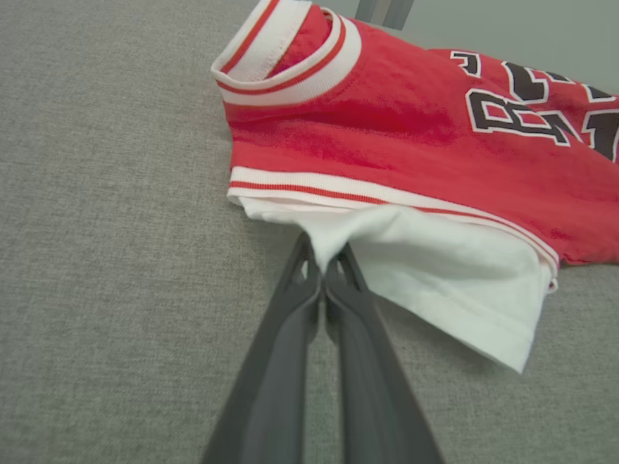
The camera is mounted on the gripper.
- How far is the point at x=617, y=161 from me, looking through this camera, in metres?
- Depth: 0.235 metres.
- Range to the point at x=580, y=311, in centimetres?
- Approximately 17.3 centimetres.
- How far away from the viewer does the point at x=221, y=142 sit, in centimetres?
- Looks like 18.1 centimetres.
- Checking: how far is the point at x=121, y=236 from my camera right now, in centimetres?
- Its depth is about 14.1 centimetres.
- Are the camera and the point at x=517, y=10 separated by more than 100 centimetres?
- no
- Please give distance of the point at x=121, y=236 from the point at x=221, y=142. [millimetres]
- It comes to 71 millimetres.
